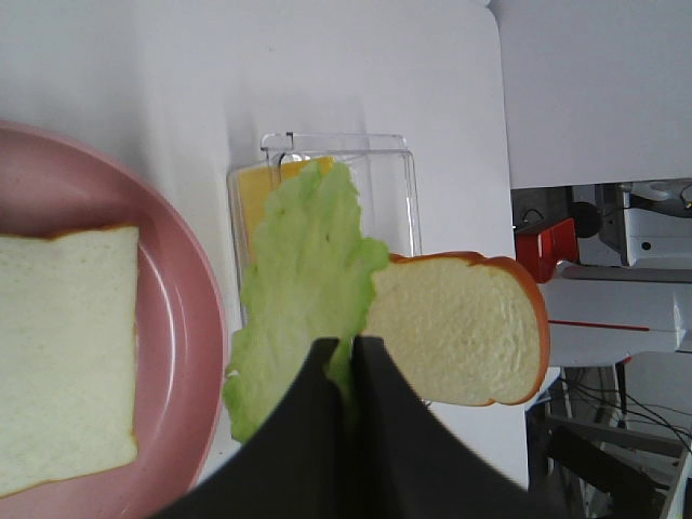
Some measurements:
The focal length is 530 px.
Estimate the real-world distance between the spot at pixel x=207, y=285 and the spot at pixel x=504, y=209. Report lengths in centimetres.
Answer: It comes to 42.7 cm.
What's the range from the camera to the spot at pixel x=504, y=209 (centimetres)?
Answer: Depth: 60.9 cm.
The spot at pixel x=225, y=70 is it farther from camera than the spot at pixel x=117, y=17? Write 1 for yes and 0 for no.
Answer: 1
